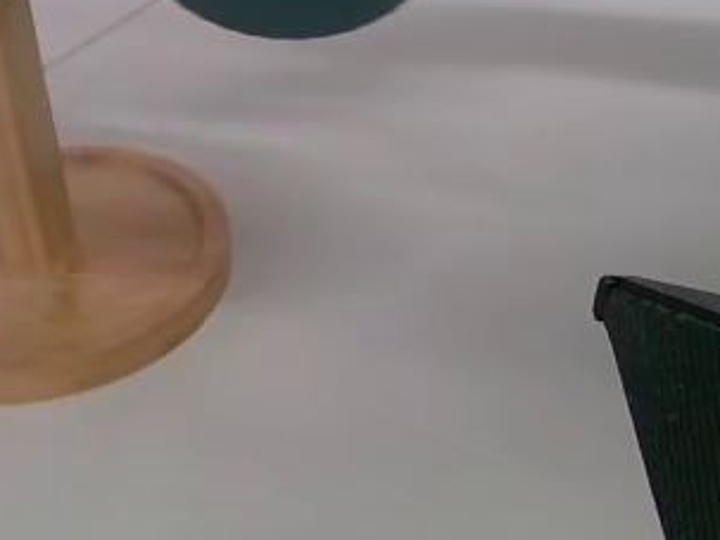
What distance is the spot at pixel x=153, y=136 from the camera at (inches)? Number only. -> 14.4
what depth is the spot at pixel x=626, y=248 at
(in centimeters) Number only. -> 31.2
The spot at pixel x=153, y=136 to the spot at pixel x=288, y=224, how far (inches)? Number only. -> 3.2
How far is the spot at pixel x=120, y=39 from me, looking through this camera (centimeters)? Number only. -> 44.2
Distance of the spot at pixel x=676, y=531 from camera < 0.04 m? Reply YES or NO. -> NO.
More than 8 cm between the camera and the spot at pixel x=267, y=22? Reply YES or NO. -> YES.
